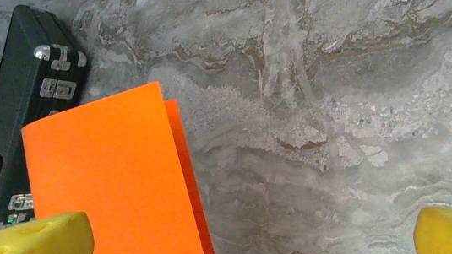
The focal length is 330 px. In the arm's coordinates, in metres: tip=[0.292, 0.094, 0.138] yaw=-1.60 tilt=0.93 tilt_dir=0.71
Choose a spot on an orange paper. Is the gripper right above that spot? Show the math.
Orange paper: at (101, 158)
Spot straight below the gripper: (403, 194)
Offset right in the picture ≈ -0.111 m
Offset up in the picture ≈ 0.023 m
Picture right, in the arm's axes = (cos(yaw), sin(yaw)) = (cos(-1.60), sin(-1.60)) = (-0.029, -1.000)
Picture up, in the arm's axes = (-sin(yaw), cos(yaw)) = (1.000, -0.029)
Move = offset right × picture right + offset up × picture up = -0.111 × (-0.029, -1.000) + 0.023 × (1.000, -0.029) = (0.026, 0.110) m
Target = tip + move = (0.292, 0.094) + (0.026, 0.110) = (0.318, 0.204) m
Length of the move = √(0.026² + 0.110²) = 0.113 m
Lined up (within 0.02 m)? 0.113 ≥ 0.02, so no
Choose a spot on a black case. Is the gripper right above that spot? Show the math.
Black case: at (43, 67)
Spot straight below the gripper: (403, 194)
Offset right in the picture ≈ -0.406 m
Offset up in the picture ≈ 0.147 m
Picture right, in the arm's axes = (cos(yaw), sin(yaw)) = (cos(-1.60), sin(-1.60)) = (-0.029, -1.000)
Picture up, in the arm's axes = (-sin(yaw), cos(yaw)) = (1.000, -0.029)
Move = offset right × picture right + offset up × picture up = -0.406 × (-0.029, -1.000) + 0.147 × (1.000, -0.029) = (0.159, 0.402) m
Target = tip + move = (0.292, 0.094) + (0.159, 0.402) = (0.451, 0.496) m
Length of the move = √(0.159² + 0.402²) = 0.432 m
Lined up (within 0.02 m)? 0.432 ≥ 0.02, so no
